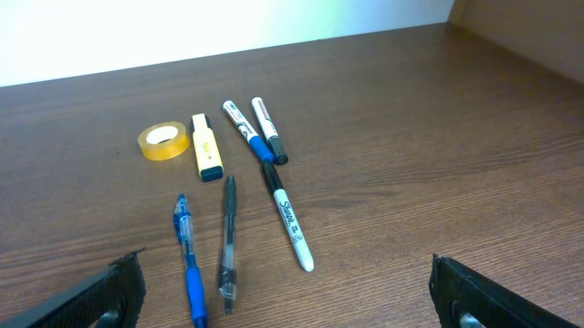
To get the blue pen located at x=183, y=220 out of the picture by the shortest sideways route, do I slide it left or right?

Left.

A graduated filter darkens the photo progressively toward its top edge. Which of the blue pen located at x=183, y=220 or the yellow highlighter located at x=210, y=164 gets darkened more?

The yellow highlighter.

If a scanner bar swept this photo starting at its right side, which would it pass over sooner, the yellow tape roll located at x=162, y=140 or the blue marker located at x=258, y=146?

The blue marker.

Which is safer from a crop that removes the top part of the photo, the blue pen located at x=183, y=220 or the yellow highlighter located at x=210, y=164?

The blue pen.

